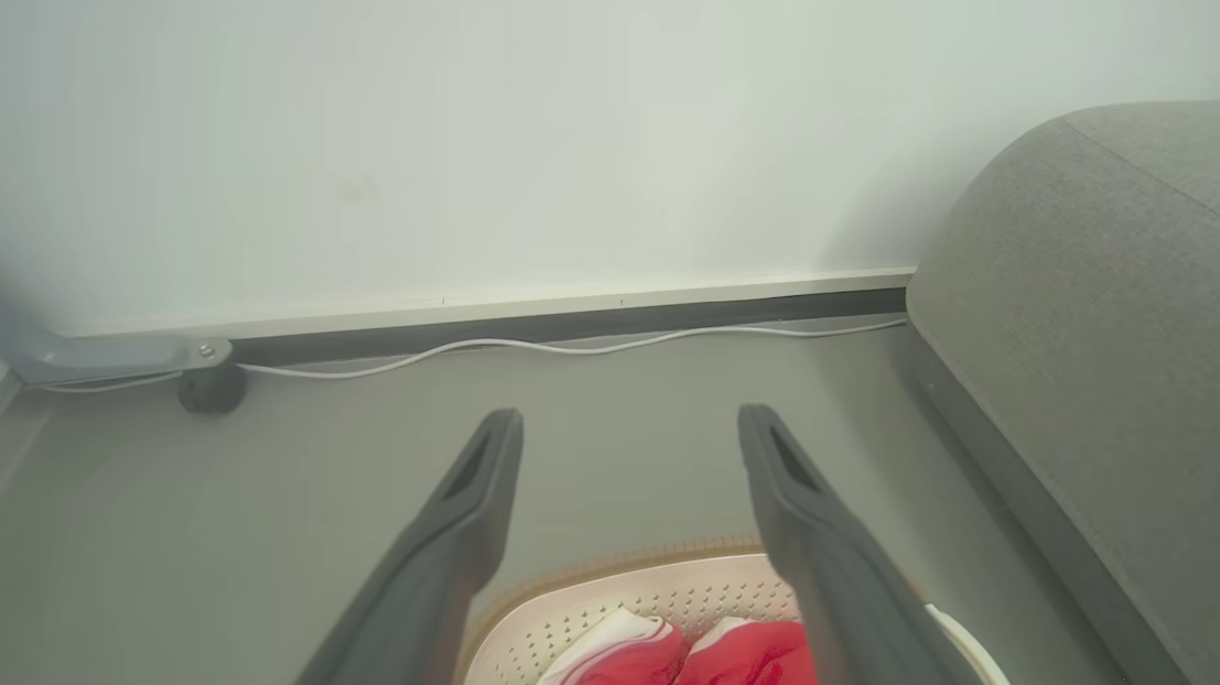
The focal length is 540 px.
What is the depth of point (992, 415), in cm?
49.2
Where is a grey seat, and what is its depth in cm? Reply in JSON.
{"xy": [1129, 298], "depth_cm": 36.9}
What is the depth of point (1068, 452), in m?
0.420
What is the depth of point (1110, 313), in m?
0.381
